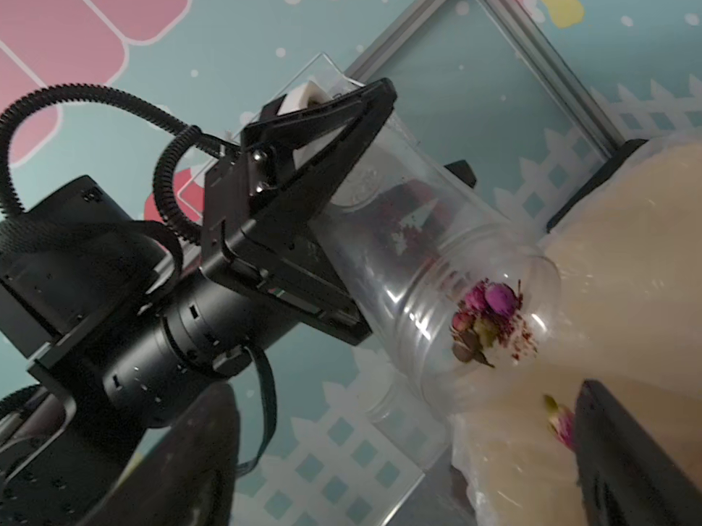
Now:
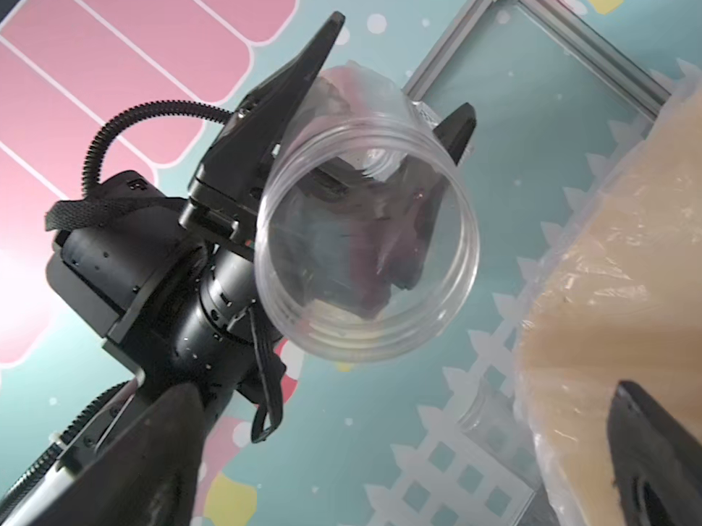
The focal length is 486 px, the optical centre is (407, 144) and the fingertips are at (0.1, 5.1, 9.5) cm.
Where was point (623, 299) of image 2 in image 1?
[562, 343]
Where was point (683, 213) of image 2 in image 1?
[631, 269]
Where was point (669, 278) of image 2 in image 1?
[608, 329]
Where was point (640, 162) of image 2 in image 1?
[597, 210]
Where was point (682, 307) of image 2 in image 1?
[613, 356]
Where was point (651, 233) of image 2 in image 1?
[598, 283]
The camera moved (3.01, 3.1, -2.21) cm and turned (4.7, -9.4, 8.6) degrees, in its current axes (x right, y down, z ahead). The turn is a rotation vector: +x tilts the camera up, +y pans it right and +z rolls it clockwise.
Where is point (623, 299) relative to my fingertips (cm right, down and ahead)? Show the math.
Match in image 1: (562, 343)
Lens distortion: small
Corrected for the turn = (562, 343) rotated by (-4.7, 9.4, -8.6) degrees = (699, 374)
Disparity in x = 699 - 623 = 76 px
Pixels from centre = 699 - 407 = 292 px
Depth = (focal length · move right - pixels from centre · move ahead) / disparity = (486 · 3.01 - 292 · (-2.21)) / 76 = (1462.86 - (-645.32)) / 76 = 2108.18 / 76 = 27.7 cm
Right of the camera ≈ 12.3 cm
Down from the camera ≈ 8.2 cm
Offset = (right, down, depth) - fingertips = (12.3, 8.2, 27.7) - (0.1, 5.1, 9.5) = (12.2, 3.1, 18.2) cm
Between the fingers? no
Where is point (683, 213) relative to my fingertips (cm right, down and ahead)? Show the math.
Match in image 1: (631, 269)
Lens distortion: small
Corrected for the turn = (631, 269) rotated by (-4.7, 9.4, -8.6) degrees = (766, 281)
Disparity in x = 766 - 683 = 83 px
Pixels from centre = 766 - 407 = 359 px
Depth = (focal length · move right - pixels from centre · move ahead) / disparity = (486 · 3.01 - 359 · (-2.21)) / 83 = (1462.86 - (-793.39)) / 83 = 2256.25 / 83 = 27.2 cm
Right of the camera ≈ 15.5 cm
Down from the camera ≈ 3.6 cm
Offset = (right, down, depth) - fingertips = (15.5, 3.6, 27.2) - (0.1, 5.1, 9.5) = (15.4, -1.5, 17.7) cm
Between the fingers? no
